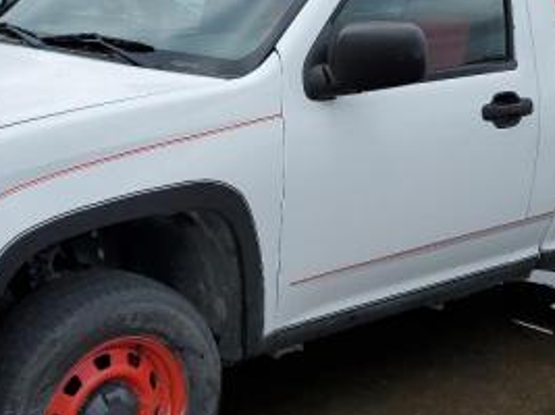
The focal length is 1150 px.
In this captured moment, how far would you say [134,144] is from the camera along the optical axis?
3.04 m

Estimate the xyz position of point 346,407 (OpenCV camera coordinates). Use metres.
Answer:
(0.26, 0.77, 4.43)

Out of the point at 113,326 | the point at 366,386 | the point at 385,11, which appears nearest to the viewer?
the point at 113,326

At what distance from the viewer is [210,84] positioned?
10.9 feet

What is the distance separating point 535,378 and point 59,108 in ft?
8.65

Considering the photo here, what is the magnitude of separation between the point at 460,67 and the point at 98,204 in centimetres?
165

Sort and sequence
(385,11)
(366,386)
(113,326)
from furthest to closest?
(366,386) → (385,11) → (113,326)

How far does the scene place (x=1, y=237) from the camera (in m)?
2.78

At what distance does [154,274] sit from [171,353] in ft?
1.08

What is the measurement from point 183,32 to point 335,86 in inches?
22.3

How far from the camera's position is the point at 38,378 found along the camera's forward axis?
2.89 metres

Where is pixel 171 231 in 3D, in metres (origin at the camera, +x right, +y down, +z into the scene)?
(-0.32, 0.07, 3.40)

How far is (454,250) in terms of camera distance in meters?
4.16

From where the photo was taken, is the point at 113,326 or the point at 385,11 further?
the point at 385,11

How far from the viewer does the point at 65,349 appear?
2.94m

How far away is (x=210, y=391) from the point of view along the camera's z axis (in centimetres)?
335

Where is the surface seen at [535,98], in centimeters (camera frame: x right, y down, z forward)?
(93, -40, 429)

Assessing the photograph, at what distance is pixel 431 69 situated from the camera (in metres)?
4.01

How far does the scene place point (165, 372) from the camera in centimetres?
330

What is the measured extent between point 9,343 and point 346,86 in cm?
128

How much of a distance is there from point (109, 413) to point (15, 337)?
0.41 metres
